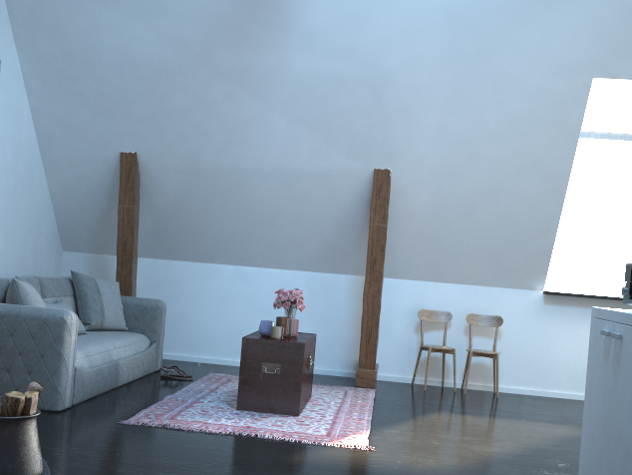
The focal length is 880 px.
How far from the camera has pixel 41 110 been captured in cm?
754

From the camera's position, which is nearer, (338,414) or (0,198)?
(338,414)

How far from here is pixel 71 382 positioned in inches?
211

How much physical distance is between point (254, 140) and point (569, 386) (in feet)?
11.8

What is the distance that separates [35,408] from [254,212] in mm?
4507

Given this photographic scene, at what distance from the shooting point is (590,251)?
2400cm

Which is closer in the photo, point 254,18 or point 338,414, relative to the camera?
point 338,414

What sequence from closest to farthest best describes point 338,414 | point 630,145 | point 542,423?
point 338,414, point 542,423, point 630,145

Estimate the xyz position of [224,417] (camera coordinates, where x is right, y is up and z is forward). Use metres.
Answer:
(-0.58, -1.14, 5.55)

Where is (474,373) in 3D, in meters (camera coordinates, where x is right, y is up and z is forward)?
(1.45, -1.25, 8.15)

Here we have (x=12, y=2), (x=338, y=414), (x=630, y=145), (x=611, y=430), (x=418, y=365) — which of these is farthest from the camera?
(x=630, y=145)

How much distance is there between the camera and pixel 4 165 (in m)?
7.12

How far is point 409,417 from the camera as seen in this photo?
20.4ft

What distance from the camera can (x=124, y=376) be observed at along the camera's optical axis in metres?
6.48

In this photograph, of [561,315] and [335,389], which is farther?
[561,315]

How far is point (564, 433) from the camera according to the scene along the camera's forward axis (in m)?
6.13

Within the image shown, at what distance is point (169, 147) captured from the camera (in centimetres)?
762

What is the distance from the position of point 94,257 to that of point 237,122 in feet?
7.21

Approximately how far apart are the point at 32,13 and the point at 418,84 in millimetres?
3105

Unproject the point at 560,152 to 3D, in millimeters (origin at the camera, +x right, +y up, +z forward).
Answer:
(1958, 681, 7220)

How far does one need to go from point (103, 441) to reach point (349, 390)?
3.04 m

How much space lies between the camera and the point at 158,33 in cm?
696

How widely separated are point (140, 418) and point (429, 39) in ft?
11.6
